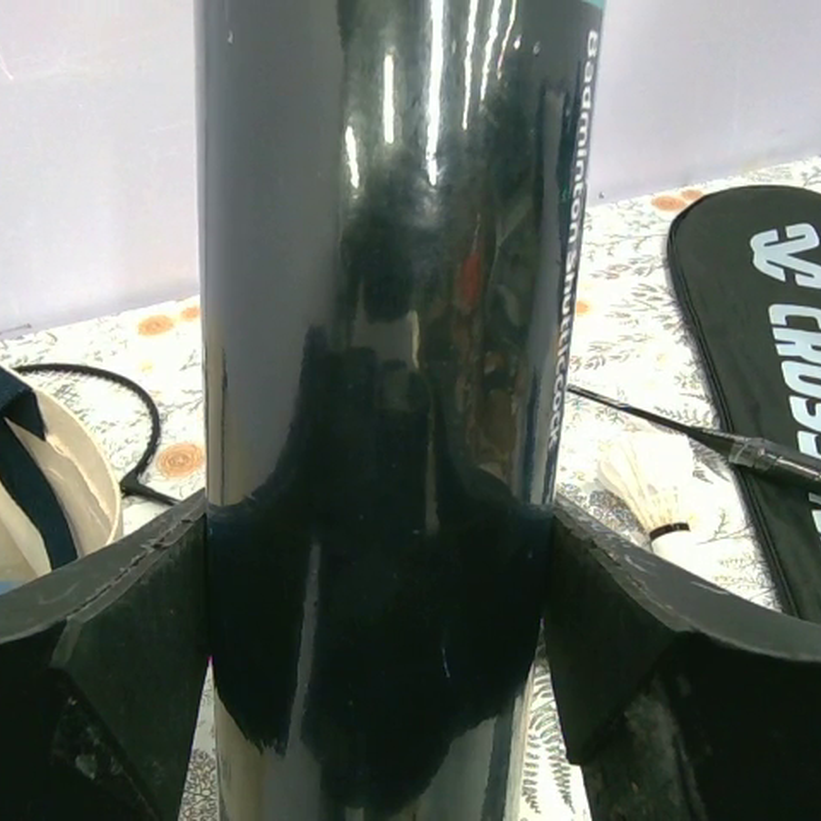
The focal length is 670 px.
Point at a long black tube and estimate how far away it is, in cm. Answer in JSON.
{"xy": [397, 146], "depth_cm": 8.4}
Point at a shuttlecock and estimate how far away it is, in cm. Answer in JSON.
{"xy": [645, 466], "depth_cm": 44.9}
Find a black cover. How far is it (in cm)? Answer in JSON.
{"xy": [813, 349], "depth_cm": 57.7}
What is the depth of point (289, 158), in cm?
8.8
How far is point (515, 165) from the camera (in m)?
0.088
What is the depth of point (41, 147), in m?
0.585
